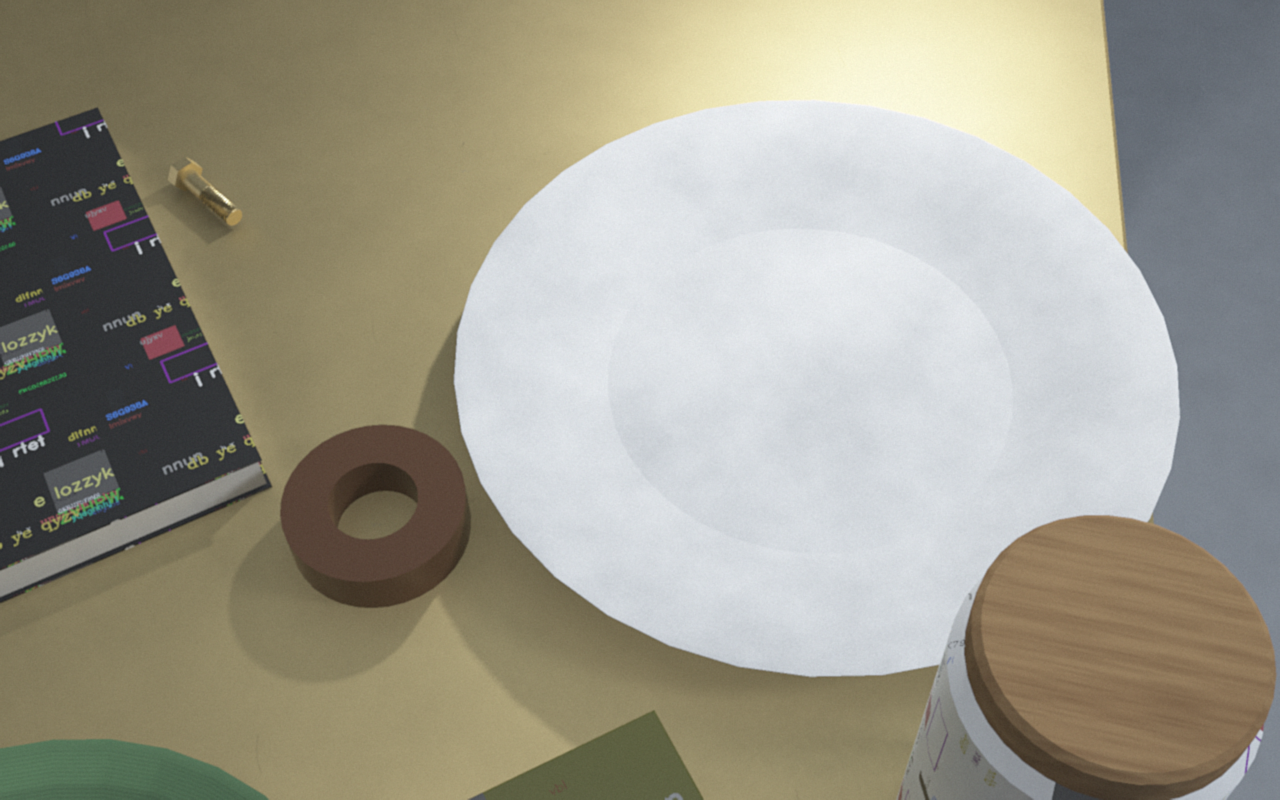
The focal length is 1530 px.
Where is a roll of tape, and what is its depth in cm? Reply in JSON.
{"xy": [390, 556], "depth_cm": 52.8}
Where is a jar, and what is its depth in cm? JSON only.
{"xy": [1097, 673], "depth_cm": 35.2}
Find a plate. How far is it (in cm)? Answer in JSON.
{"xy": [807, 379], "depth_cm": 58.9}
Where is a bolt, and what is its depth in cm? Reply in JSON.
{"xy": [202, 189], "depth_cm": 64.5}
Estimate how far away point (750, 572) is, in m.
0.54
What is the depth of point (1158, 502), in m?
1.48
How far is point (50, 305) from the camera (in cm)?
59.7
